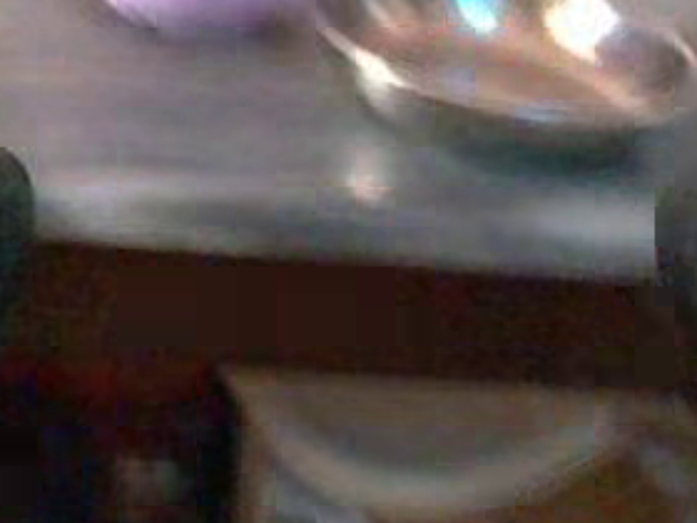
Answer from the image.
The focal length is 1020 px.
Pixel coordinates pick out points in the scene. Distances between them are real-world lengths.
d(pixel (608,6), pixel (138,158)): 18.7 cm
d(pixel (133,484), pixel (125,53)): 68.2 cm
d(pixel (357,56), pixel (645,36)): 11.3 cm
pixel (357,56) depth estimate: 31.8 cm
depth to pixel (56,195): 28.2 cm
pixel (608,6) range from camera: 36.9 cm
